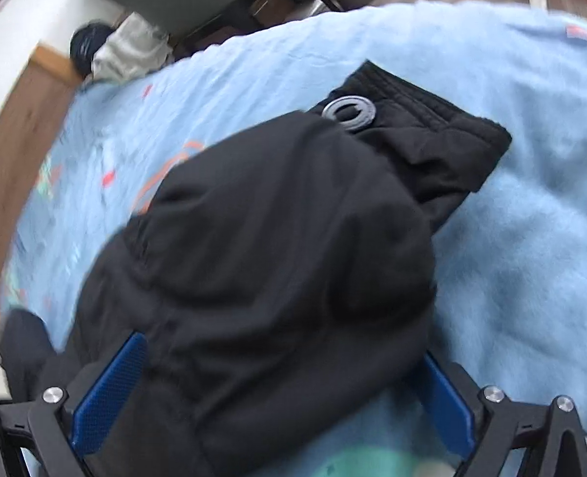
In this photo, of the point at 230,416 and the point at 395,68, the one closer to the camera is the point at 230,416.
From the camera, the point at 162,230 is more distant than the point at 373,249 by 2.1cm.
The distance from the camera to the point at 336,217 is 8.1cm.
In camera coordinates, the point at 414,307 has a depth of 8.4cm.
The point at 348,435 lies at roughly 9.5cm from the camera.
